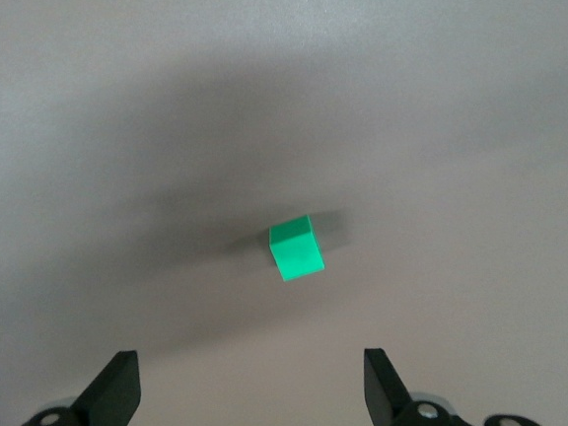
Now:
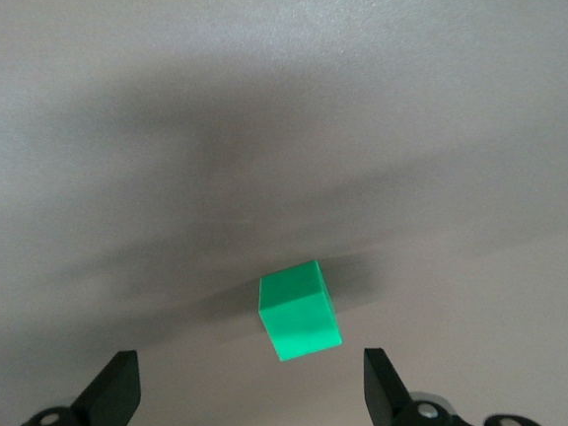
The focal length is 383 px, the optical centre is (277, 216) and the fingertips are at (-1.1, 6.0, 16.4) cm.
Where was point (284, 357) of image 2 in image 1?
[286, 278]
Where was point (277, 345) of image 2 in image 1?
[281, 268]
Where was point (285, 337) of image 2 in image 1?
[286, 264]
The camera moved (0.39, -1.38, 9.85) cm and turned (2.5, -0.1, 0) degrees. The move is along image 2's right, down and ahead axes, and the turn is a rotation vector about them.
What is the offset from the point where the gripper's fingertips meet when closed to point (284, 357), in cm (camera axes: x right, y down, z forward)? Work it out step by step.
In image 1: (286, 278)
Lens distortion: small
Corrected for the turn = (286, 278) rotated by (-2.5, 0.1, 0) degrees = (287, 295)
Shift in y = 295 - 357 = -62 px
Pixels from centre = 295 - 216 = 79 px
Depth = (focal length * move down - pixels from centre * move ahead) / shift = (383 * (-1.38) - 79 * 9.85) / (-62) = (-528.54 - 778.15) / (-62) = -1306.69 / (-62) = 21.1 cm
Right of the camera = (x - centre x) * depth / focal length = (284 - 277) * 21.1 / 383 = 0.4 cm
Down from the camera = (y - centre y) * depth / focal length = (357 - 216) * 21.1 / 383 = 7.8 cm
Offset = (right, down, depth) - fingertips = (0.4, 7.8, 21.1) - (-1.1, 6.0, 16.4) = (1.5, 1.8, 4.7) cm
Is that point where the fingertips would close? no
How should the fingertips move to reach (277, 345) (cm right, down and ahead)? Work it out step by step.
In image 1: (281, 268)
Lens distortion: small
Corrected for the turn = (281, 268) rotated by (-2.5, 0.1, 0) degrees = (282, 285)
Shift in y = 285 - 345 = -60 px
Pixels from centre = 285 - 216 = 69 px
Depth = (focal length * move down - pixels from centre * move ahead) / shift = (383 * (-1.38) - 69 * 9.85) / (-60) = (-528.54 - 679.65) / (-60) = -1208.19 / (-60) = 20.1 cm
Right of the camera = (x - centre x) * depth / focal length = (277 - 277) * 20.1 / 383 = 0.0 cm
Down from the camera = (y - centre y) * depth / focal length = (345 - 216) * 20.1 / 383 = 6.8 cm
Offset = (right, down, depth) - fingertips = (0.0, 6.8, 20.1) - (-1.1, 6.0, 16.4) = (1.1, 0.8, 3.7) cm
Is that point where the fingertips would close? no
